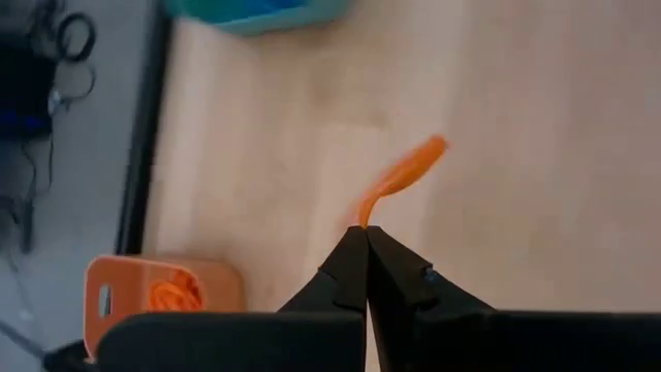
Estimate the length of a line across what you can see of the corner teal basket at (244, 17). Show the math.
Actual size ~ 12.5 cm
Edges: (190, 17), (337, 17)
Size in the image = 337 - 190 = 147 px
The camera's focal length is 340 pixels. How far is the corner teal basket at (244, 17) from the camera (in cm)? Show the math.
Depth = focal length * actual size / size in the image = 340 * 12.5 / 147 = 28.9 cm
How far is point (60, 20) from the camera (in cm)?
46.6
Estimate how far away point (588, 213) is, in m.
0.215
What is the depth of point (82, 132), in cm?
44.8
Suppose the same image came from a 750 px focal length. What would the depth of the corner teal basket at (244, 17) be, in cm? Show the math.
Depth = focal length * actual size / size in the image = 750 * 12.5 / 147 = 63.8 cm
